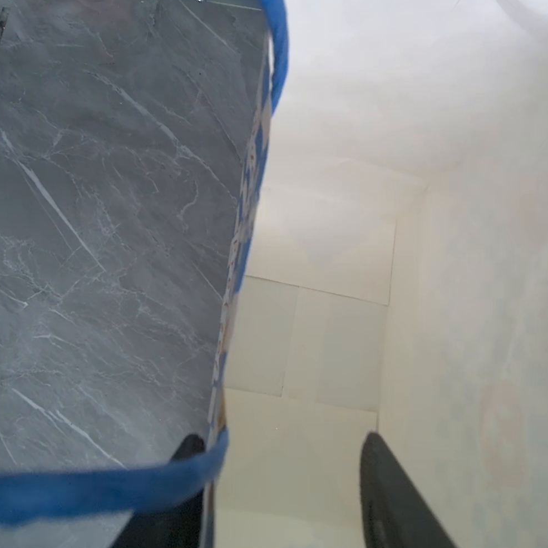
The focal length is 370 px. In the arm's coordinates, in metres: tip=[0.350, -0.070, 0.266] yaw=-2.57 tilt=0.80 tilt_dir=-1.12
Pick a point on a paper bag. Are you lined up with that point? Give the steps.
Paper bag: pixel (494, 137)
Where the gripper would land if it went straight down: (247, 402)
Gap right in the image ~ 0.151 m
Gap up in the image ~ 0.156 m
Image right, in the arm's axes = (cos(yaw), sin(yaw)) = (cos(-2.57), sin(-2.57)) = (-0.841, -0.541)
Image up, in the arm's axes = (-sin(yaw), cos(yaw)) = (0.541, -0.841)
Move = gap right * image right + gap up * image up = 0.151 * (-0.841, -0.541) + 0.156 * (0.541, -0.841) = (-0.043, -0.213) m
New position = tip + move = (0.350, -0.070) + (-0.043, -0.213) = (0.307, -0.283) m
Distance to move = sqrt((-0.043)**2 + (-0.213)**2) = 0.217 m
Lined up (within 0.02 m)? 0.217 >= 0.02, so no
